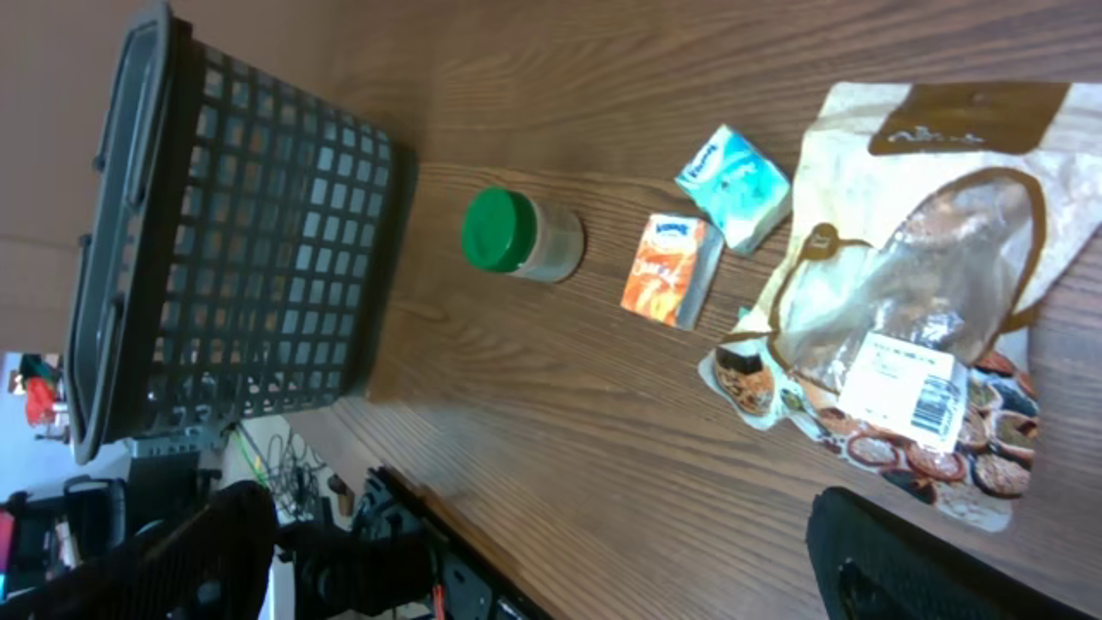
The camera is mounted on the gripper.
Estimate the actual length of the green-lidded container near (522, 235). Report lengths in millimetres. approx. 100 millimetres
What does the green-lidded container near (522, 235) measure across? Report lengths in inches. approx. 2.3 inches
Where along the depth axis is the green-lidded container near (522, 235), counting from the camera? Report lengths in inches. approx. 16.7 inches
